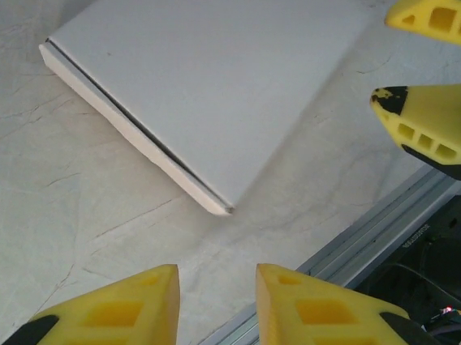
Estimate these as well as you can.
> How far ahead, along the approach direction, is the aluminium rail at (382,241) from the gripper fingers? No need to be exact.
6 in
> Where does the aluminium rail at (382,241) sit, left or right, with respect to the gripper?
right
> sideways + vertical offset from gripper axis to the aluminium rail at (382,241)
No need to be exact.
right: 6 in, down: 5 in
